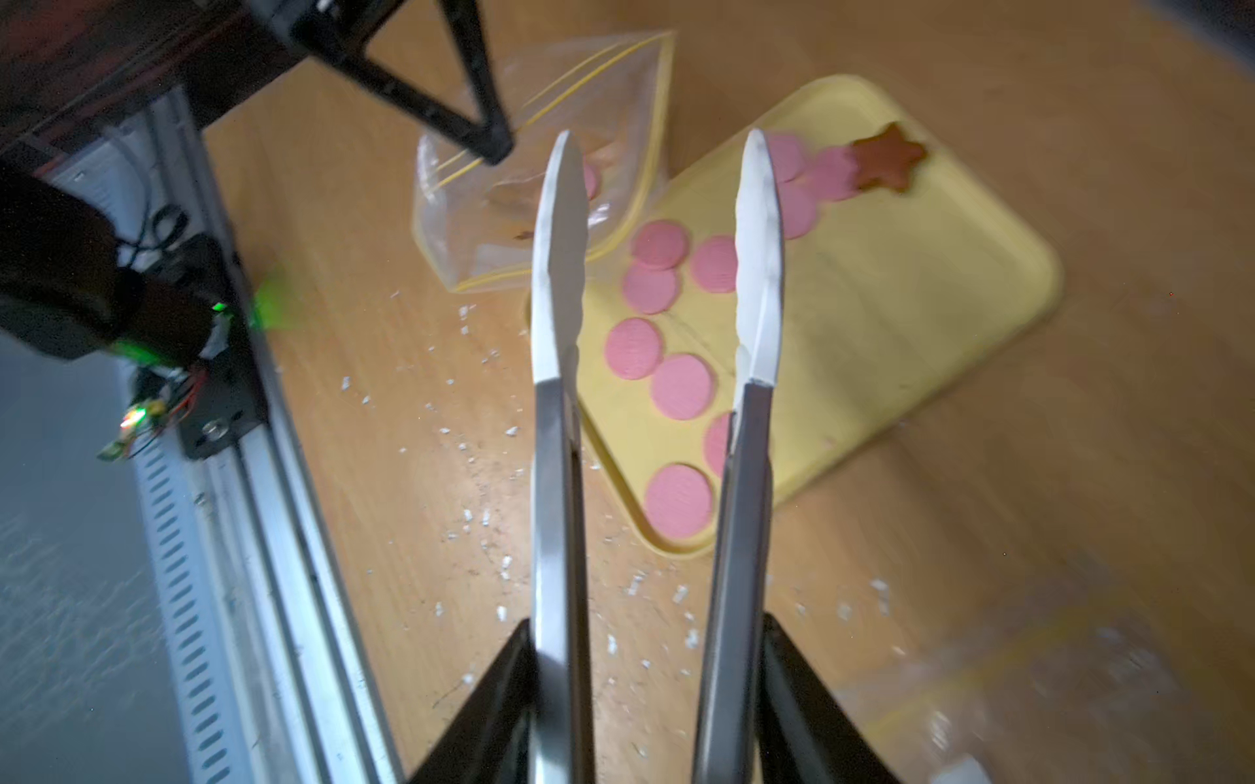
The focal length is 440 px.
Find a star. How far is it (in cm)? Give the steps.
Pixel: (886, 156)
Endpoints: (885, 127), (894, 190)
Apparent size = √((894 − 885)² + (190 − 127)²) = 64 px
Physical size ≈ 4.6 cm
Distance from the camera = focal length × physical size / apparent size = 440 × 4.6 / 64 = 31.6 cm
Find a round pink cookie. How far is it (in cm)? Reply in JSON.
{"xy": [677, 494], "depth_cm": 28.2}
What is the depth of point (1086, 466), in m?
0.25
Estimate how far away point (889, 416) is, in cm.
27.3
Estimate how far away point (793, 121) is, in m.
0.34
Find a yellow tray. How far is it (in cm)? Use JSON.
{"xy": [921, 276], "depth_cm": 29.3}
